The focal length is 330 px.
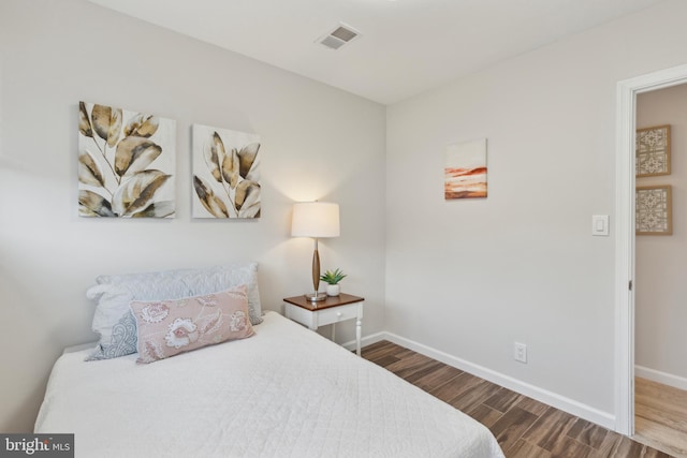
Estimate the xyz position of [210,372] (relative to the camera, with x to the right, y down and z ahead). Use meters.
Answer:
(-0.59, 0.64, 1.47)

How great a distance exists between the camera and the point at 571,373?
86.3 inches

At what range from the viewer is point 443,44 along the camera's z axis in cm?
227

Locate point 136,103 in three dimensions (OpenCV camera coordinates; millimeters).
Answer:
(-1265, -769, 2012)

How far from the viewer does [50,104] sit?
177 cm

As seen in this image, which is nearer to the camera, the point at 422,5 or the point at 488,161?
the point at 422,5

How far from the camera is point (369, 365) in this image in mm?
1597

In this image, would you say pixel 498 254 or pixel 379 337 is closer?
pixel 498 254

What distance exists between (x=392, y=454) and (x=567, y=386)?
187 cm

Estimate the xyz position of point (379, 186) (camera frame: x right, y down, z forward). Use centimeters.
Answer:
(37, -44, 340)

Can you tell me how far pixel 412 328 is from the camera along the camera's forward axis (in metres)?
3.21

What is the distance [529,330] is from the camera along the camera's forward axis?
2395 mm

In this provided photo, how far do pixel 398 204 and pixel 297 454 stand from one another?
262 cm

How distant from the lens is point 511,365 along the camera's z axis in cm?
249

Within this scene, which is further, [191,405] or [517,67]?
[517,67]

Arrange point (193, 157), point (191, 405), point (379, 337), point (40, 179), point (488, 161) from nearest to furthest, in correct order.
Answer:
point (191, 405)
point (40, 179)
point (193, 157)
point (488, 161)
point (379, 337)

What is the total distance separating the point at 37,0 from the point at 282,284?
7.32 feet

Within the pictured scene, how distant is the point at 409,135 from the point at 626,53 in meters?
1.64

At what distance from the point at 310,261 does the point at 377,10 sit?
1.90 meters

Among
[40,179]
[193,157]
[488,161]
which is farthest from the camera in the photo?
[488,161]

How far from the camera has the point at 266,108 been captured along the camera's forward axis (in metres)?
2.58

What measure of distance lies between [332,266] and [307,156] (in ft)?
3.32

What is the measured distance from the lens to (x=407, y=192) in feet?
10.7
